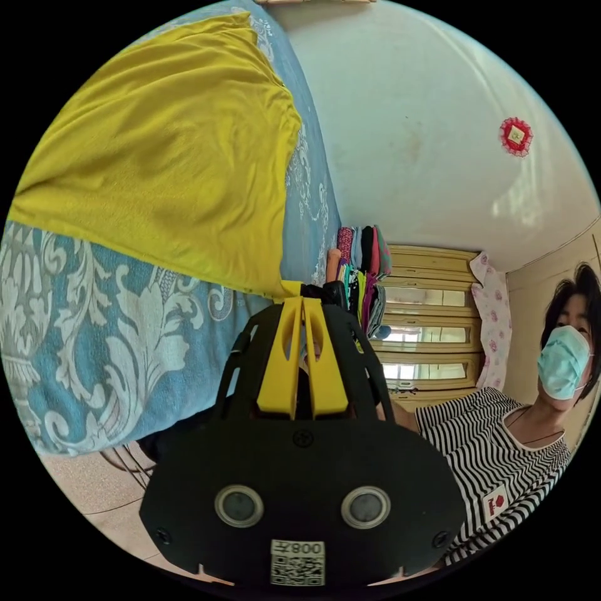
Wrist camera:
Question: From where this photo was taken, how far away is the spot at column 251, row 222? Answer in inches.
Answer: Maybe 9.1 inches.

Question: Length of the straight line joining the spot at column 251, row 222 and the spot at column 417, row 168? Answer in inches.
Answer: Roughly 53.7 inches.

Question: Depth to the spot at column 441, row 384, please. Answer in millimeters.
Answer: Around 1598 millimeters.

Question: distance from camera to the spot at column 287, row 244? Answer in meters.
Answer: Its depth is about 0.436 meters.

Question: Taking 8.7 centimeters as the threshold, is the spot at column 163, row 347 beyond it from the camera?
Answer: yes

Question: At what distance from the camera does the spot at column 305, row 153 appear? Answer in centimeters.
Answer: Approximately 52.0 centimeters.

